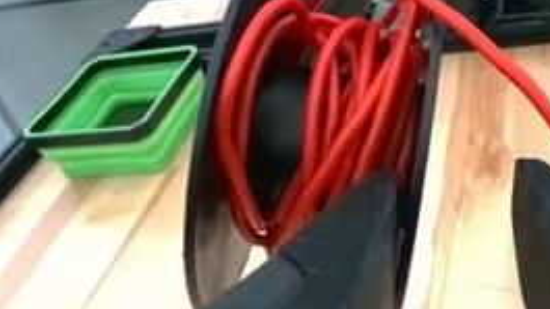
range to the point at (123, 160) - 558 millimetres
nearer item, the point at (393, 241) vs the point at (283, 185) - The point at (393, 241)
the point at (414, 108) vs the point at (532, 110) farther - The point at (532, 110)
depth to the point at (131, 202) - 545 millimetres
true distance the point at (131, 202) to the point at (13, 266) - 88 millimetres
the point at (13, 266) camera depth - 528 millimetres
